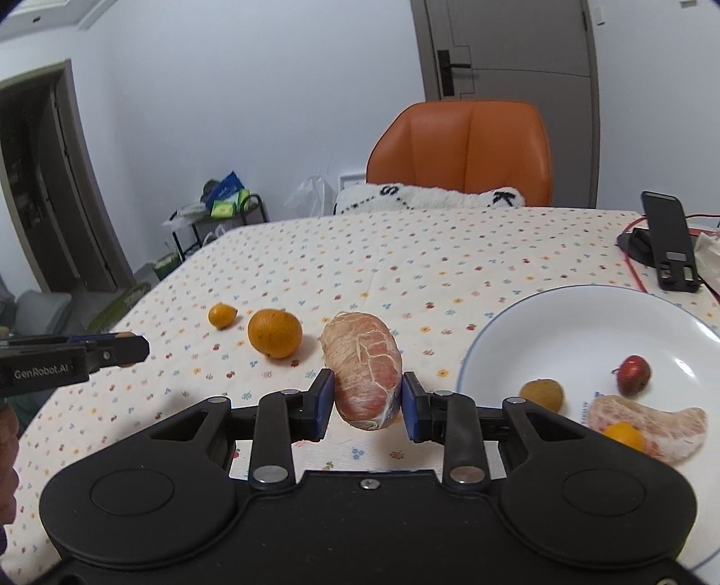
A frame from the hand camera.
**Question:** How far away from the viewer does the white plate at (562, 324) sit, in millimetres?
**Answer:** 208 millimetres

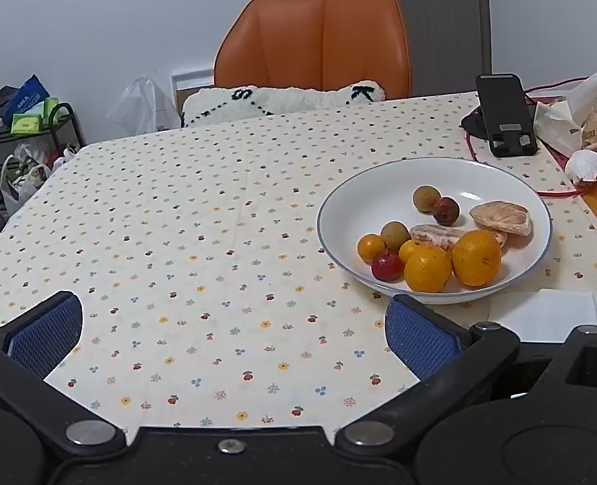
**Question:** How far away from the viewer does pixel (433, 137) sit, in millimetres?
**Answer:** 601 millimetres

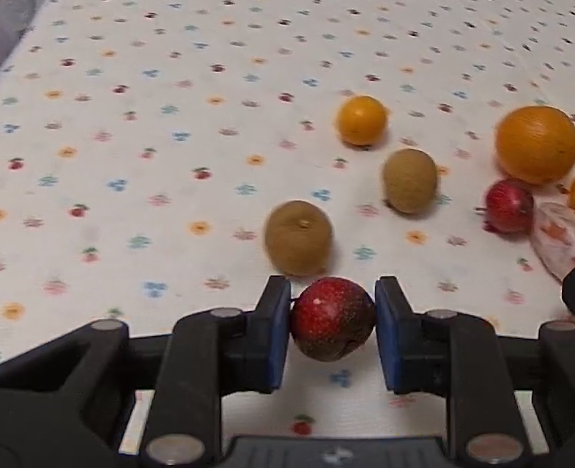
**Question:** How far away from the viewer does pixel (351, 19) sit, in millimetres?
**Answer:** 355 millimetres

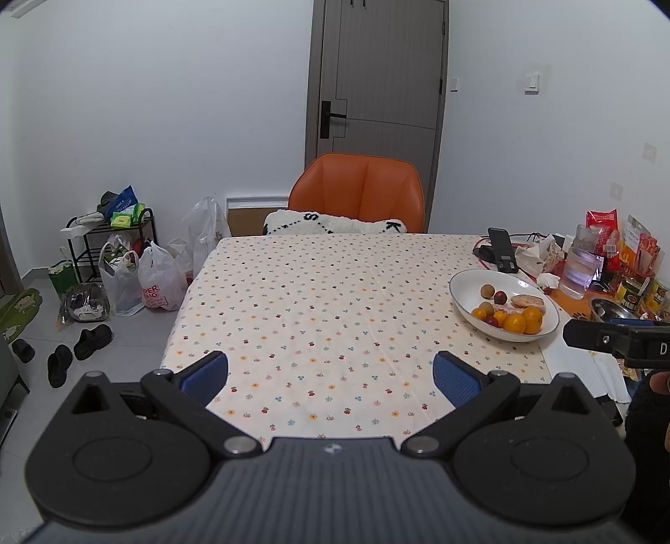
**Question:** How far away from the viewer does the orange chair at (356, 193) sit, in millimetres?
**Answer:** 1089 millimetres

